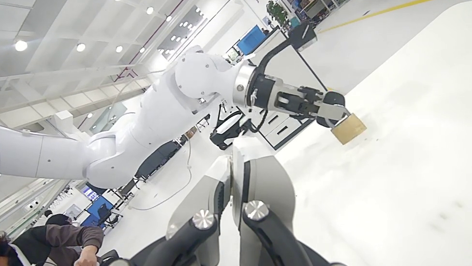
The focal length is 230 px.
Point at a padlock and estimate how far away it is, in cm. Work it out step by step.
Pixel: (347, 129)
Endpoints: (337, 138), (360, 120)
Span in pixels = √((360 − 337)² + (138 − 120)²) = 29 px
Real span ≈ 4.7 cm
Depth = focal length × real span ÷ span in pixels = 230 × 4.7 ÷ 29 = 37.3 cm
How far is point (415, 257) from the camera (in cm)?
20.5
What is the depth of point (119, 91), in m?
6.372
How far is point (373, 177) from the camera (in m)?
0.314
